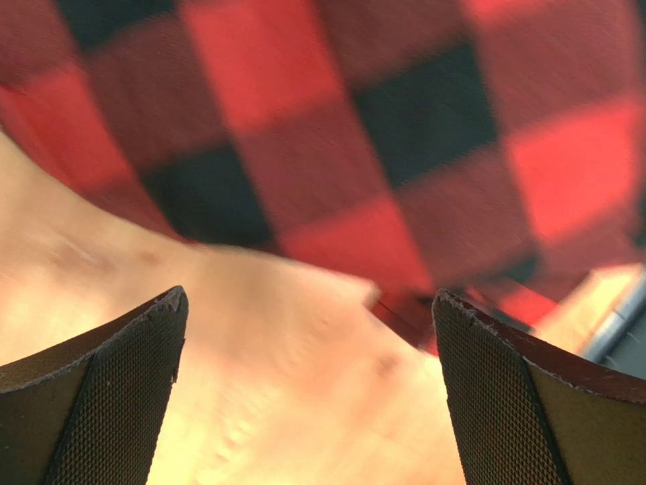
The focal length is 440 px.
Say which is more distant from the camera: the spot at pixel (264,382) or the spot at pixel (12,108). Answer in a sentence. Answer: It would be the spot at pixel (264,382).
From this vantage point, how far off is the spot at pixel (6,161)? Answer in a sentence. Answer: That's 0.176 m.
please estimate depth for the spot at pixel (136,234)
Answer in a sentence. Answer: I'd say 0.196 m.
